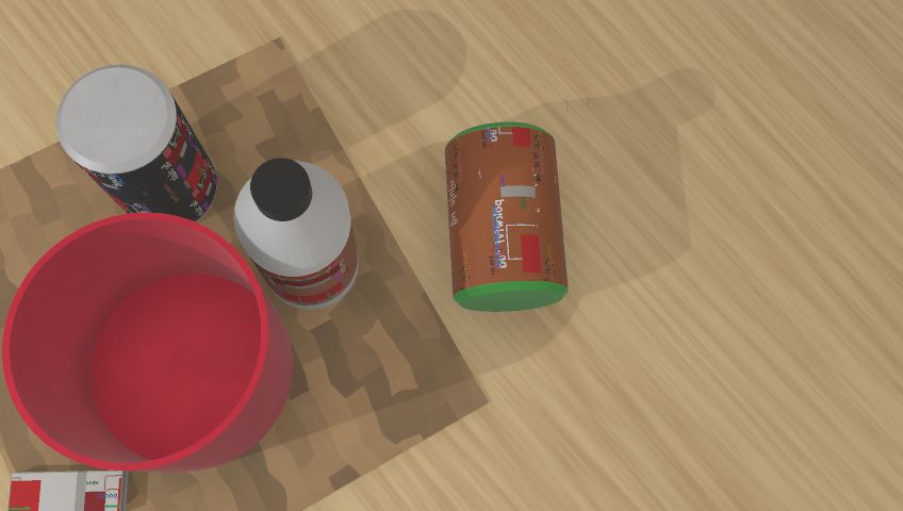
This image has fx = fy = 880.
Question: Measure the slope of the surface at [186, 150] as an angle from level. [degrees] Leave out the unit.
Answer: 90

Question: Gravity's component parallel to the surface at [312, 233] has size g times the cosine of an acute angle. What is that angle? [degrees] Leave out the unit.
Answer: 31

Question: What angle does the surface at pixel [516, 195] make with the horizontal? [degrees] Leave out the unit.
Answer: 6

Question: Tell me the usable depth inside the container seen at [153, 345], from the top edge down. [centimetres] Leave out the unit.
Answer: 11.8

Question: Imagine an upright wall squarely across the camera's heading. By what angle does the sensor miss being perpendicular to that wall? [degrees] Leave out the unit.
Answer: 15

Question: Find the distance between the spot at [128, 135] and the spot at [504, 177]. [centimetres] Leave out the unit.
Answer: 22.1

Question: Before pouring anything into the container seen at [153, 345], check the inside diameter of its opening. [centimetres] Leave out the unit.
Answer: 12.8

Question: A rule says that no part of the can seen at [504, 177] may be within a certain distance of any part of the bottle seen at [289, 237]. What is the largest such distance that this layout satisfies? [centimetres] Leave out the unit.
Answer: 6.1

